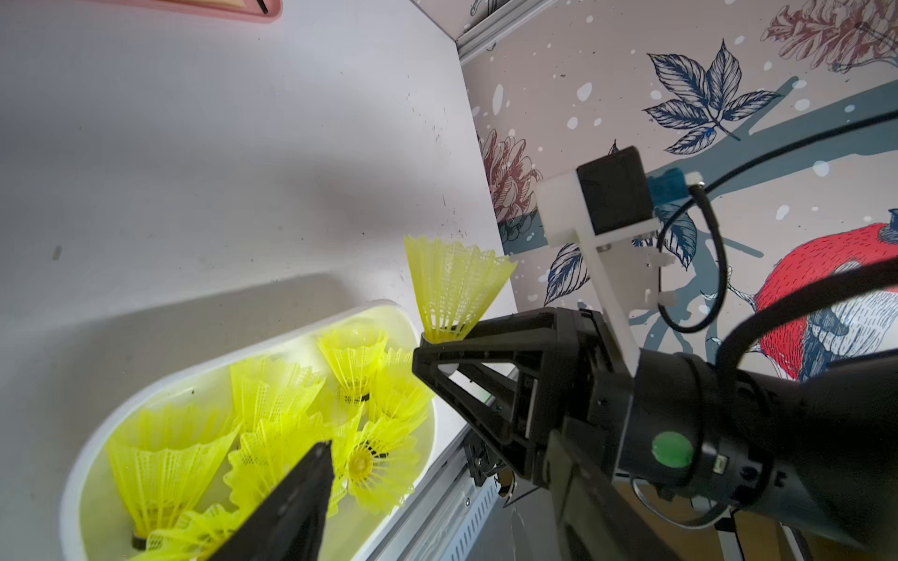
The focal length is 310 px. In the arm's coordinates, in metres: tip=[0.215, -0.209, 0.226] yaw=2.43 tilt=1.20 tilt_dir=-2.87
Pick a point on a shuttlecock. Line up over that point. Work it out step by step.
Shuttlecock: pixel (194, 433)
Where the gripper would land: (218, 439)
Offset right in the picture ≈ 0.006 m, after correcting for the viewing angle (in raw pixels, the point is left of the landing spot)
Offset up in the picture ≈ 0.002 m
Picture right, in the arm's axes = (cos(yaw), sin(yaw)) = (cos(2.43), sin(2.43)) = (-0.757, 0.653)
Picture up, in the arm's axes = (-sin(yaw), cos(yaw)) = (-0.653, -0.757)
Move = offset right × picture right + offset up × picture up = 0.006 × (-0.757, 0.653) + 0.002 × (-0.653, -0.757) = (-0.006, 0.002) m
New position = tip + move = (0.215, -0.209) + (-0.006, 0.002) = (0.209, -0.207) m
Length of the move = √((-0.006)² + 0.002²) = 0.006 m
Already lined up (within 0.02 m)? 0.006 < 0.02, so yes
